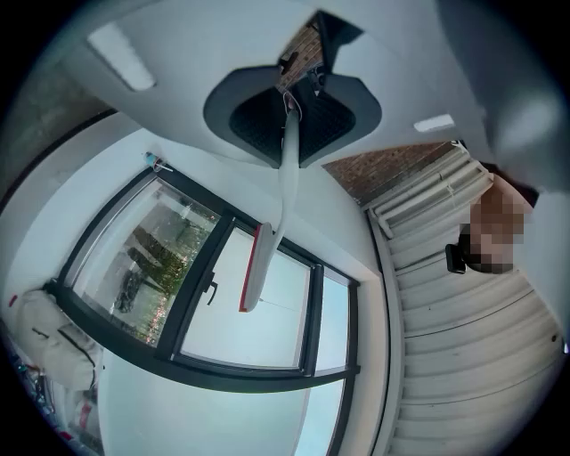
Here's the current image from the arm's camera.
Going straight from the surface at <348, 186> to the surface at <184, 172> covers 1823 millimeters.
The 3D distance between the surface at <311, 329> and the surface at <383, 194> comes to 1787 millimeters.
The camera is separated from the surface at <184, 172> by 641 millimeters.
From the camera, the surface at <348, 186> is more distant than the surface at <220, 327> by 1116 millimeters.
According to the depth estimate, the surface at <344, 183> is 1696 millimeters from the camera.
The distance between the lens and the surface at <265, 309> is 799 millimeters.
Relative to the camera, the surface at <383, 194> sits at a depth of 1539 millimeters.
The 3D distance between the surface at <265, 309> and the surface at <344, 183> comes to 1732 millimeters.
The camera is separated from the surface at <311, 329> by 821 millimeters.
